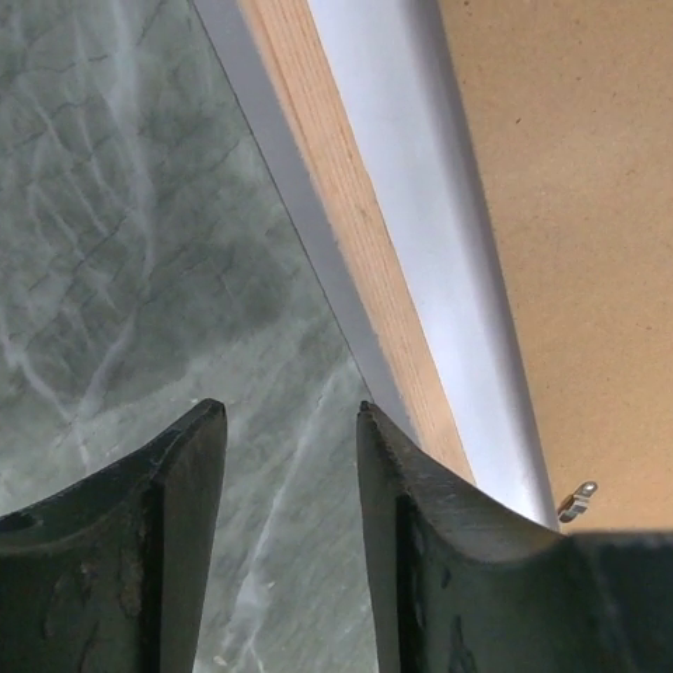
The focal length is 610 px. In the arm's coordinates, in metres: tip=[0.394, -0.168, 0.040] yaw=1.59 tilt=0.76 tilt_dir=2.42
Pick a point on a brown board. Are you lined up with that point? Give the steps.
Brown board: at (668, 351)
Spot straight below the gripper: (240, 372)
Gap right in the image ≈ 0.152 m
Gap up in the image ≈ -0.011 m (as if seen from straight overhead; perspective puts the point's pixel above the landing spot)
Image right, in the arm's axes = (cos(yaw), sin(yaw)) = (cos(1.59), sin(1.59)) = (-0.019, 1.000)
Image up, in the arm's axes = (-sin(yaw), cos(yaw)) = (-1.000, -0.019)
Move = gap right * image right + gap up * image up = 0.152 * (-0.019, 1.000) + (-0.011) * (-1.000, -0.019) = (0.008, 0.152) m
Target = tip + move = (0.394, -0.168) + (0.008, 0.152) = (0.402, -0.016) m
Length of the move = sqrt(0.008^2 + 0.152^2) = 0.152 m
Lined up (within 0.02 m)? 0.152 >= 0.02, so no
